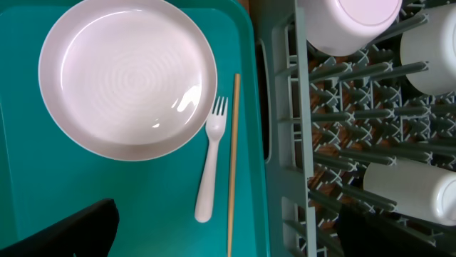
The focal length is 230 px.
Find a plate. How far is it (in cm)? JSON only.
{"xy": [128, 75], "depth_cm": 27.0}
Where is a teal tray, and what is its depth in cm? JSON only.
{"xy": [28, 178], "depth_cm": 25.4}
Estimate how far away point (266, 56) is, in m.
0.276
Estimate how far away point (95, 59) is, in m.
0.260
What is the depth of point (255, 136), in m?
0.302
